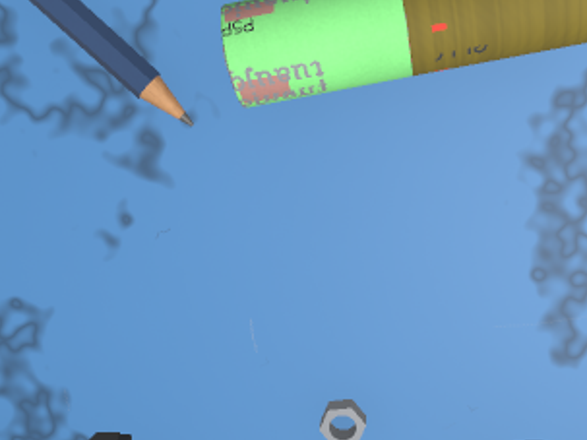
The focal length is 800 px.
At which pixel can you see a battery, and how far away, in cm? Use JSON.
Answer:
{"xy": [411, 20], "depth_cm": 15.0}

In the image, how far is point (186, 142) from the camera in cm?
18.0

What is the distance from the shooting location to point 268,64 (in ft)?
0.506

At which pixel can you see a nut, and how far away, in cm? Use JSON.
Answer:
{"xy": [343, 435], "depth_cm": 19.1}

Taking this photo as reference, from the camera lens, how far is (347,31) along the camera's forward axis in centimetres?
15.1

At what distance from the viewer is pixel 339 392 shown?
0.628ft

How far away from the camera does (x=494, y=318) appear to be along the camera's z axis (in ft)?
0.603

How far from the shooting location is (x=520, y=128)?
0.173 m

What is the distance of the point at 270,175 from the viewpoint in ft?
0.592

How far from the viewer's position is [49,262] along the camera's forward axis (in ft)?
0.622
